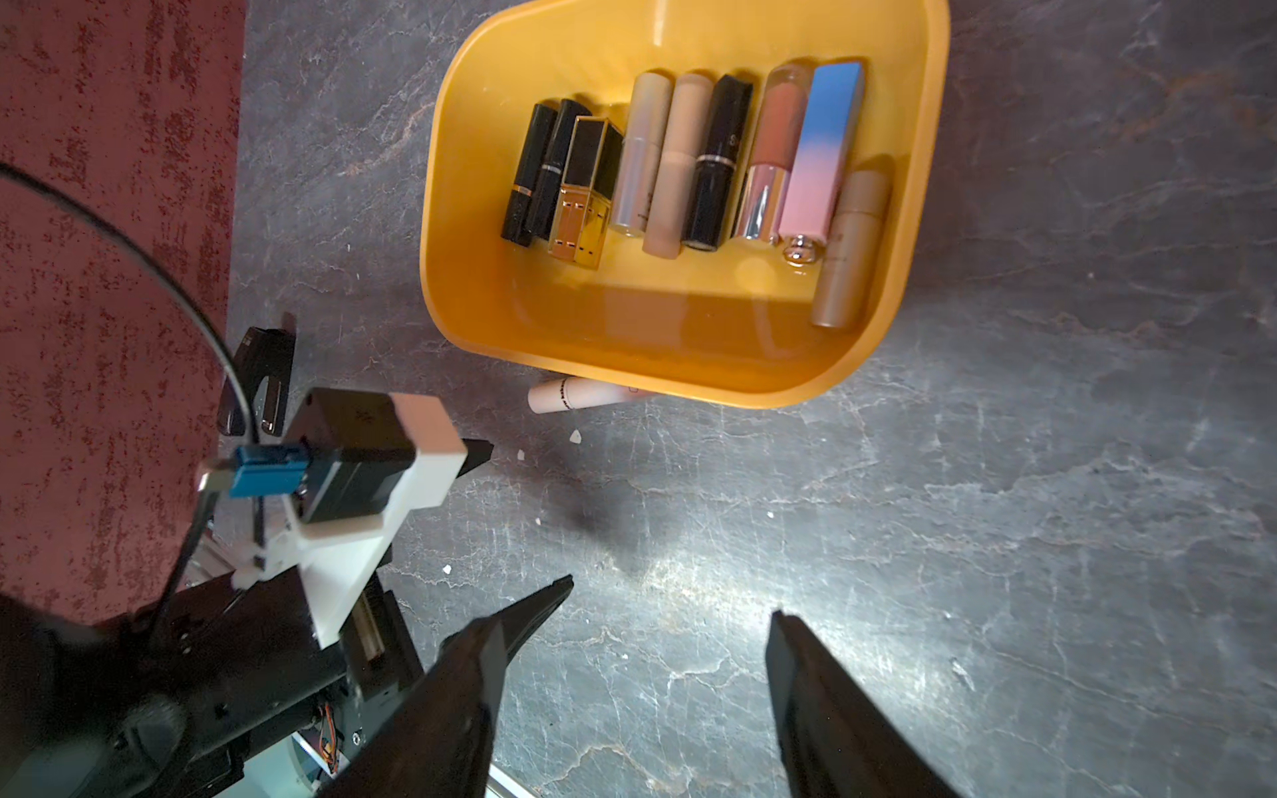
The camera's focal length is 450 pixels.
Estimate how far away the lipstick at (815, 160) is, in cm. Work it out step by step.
Physical span ≈ 2.1 cm
Edges: (796, 156), (843, 168)
Span in the image = √((843 − 796)² + (168 − 156)²) = 49 px
Distance from the camera = focal length × physical span ÷ span in the image = 450 × 2.1 ÷ 49 = 19.3 cm
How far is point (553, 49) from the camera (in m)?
0.24
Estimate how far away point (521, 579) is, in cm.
31.4
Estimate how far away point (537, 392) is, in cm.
28.3
